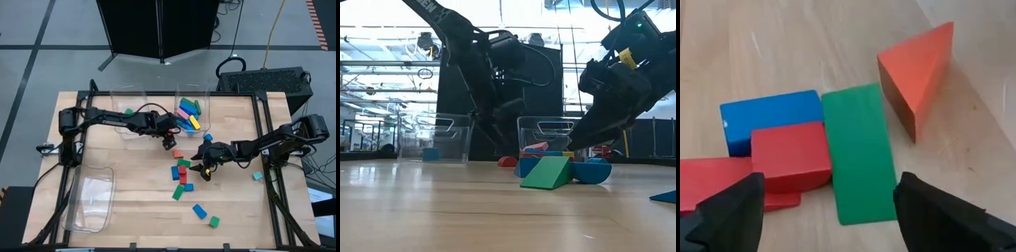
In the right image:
How far is the blue block at x=770, y=111 from the fingertips, broken down into sideways, up-down and forward-back?
(1) 1.2 inches to the left, 0.2 inches up, 2.9 inches forward (2) 1.2 inches to the right, 0.2 inches up, 2.9 inches forward
(1)
Determine which is closer to the fingertips between the orange wedge at x=915, y=74 and the long green block at x=859, y=152.
(1) the long green block (2) the orange wedge
(1)
Estimate the camera's range to the red block at x=789, y=155.
(1) 5.9 inches (2) 8.6 inches
(1)
Are you pointing at the red block at x=789, y=155 closely enough that the miss is under 1.2 inches?
(1) Yes (2) No
(1)
